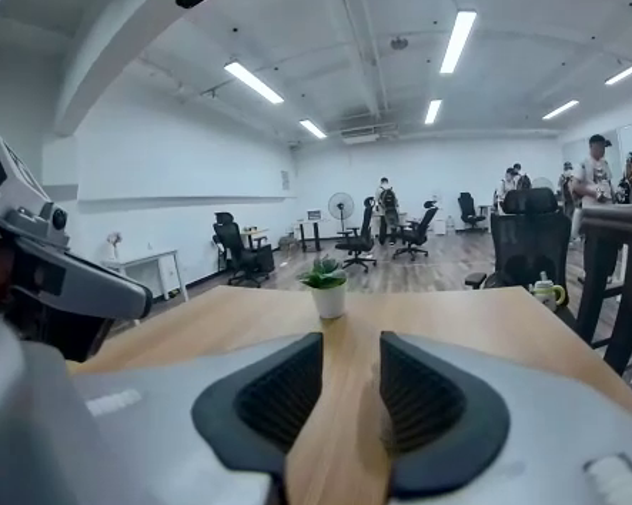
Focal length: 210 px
**Which is the more distant of the white pot @ <331, 304> and pixel <415, 251>?
a) the white pot @ <331, 304> b) pixel <415, 251>**
b

**Work out how far pixel <313, 57> is from the camera's viewpoint.
a) 1.57 meters b) 0.97 meters c) 2.54 meters**
c

**Work out how far pixel <278, 264> is from the camera's viewpoint.
a) 4.28 meters b) 0.58 meters c) 2.20 meters d) 1.13 meters**
a

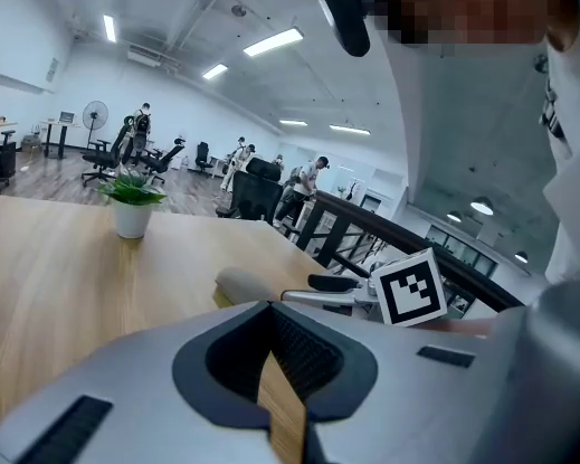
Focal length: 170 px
**Which is the more distant of the case @ <249, 287> and pixel <389, 109>?
a) the case @ <249, 287> b) pixel <389, 109>**
b

**Work out how far pixel <153, 265> is from the camera's viewpoint.
a) 0.09 meters b) 0.29 meters c) 0.52 meters d) 0.16 meters**
b

**Work out how far pixel <245, 172> is from the camera's viewpoint.
a) 14.97 meters b) 3.21 meters c) 1.49 meters d) 6.94 meters**
c

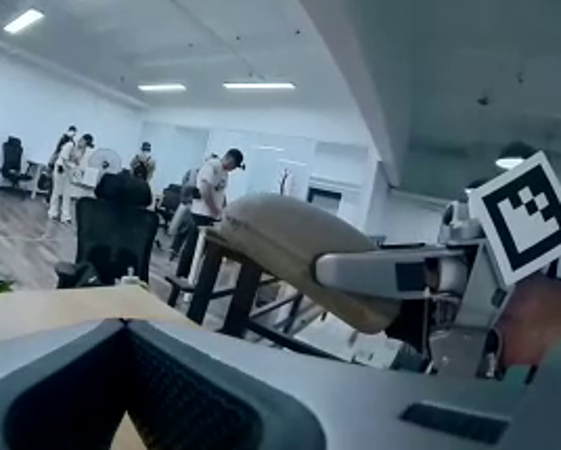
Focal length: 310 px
**Which is the more distant of the case @ <304, 248> and pixel <191, 317>?
a) the case @ <304, 248> b) pixel <191, 317>**
b

**Work out how far pixel <348, 84> is from the camera's viewpoint.
a) 4.87 meters b) 9.45 meters c) 2.50 meters**
c

**Work out how far pixel <65, 42> is from the camera's viewpoint.
a) 7.50 meters b) 4.29 meters c) 2.46 meters**
b

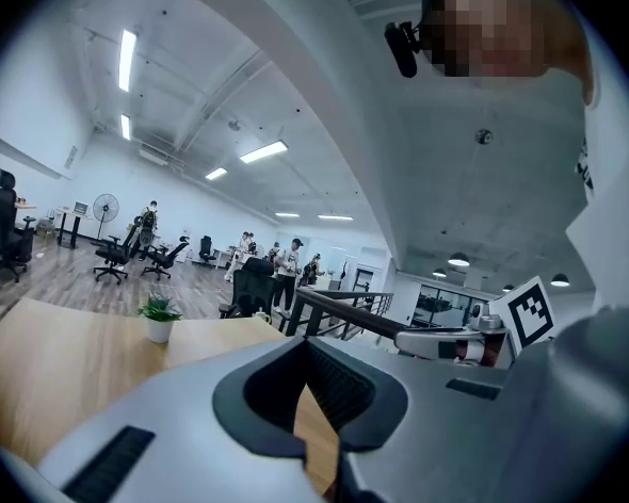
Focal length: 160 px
**Which is the more distant of pixel <375, 145> and pixel <257, 113>?
a) pixel <375, 145> b) pixel <257, 113>**
b

**Work out how far pixel <209, 157> is from the camera's viewpoint.
a) 4.04 meters b) 6.89 meters**
a

**Work out how far pixel <159, 278> is from the camera's viewpoint.
a) 5.18 meters b) 10.84 meters c) 1.18 meters d) 2.48 meters**
d

